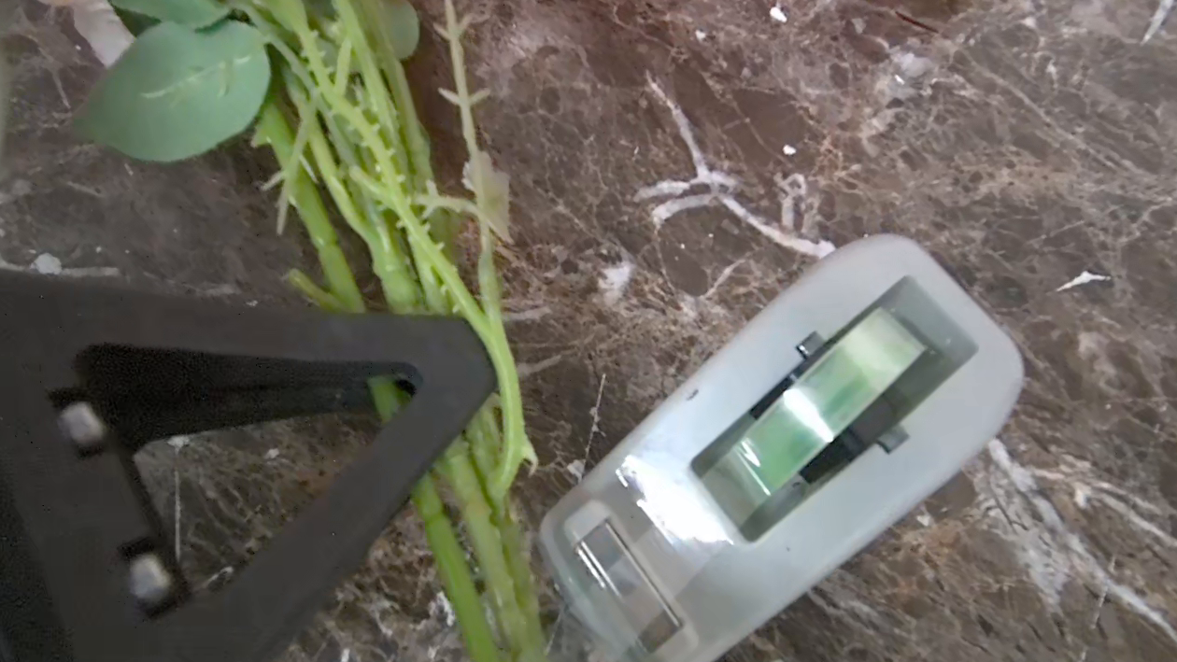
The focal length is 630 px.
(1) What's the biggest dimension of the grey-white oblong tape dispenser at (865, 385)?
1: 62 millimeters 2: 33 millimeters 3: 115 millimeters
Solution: 3
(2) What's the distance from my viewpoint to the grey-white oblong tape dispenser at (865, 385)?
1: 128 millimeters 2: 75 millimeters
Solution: 1
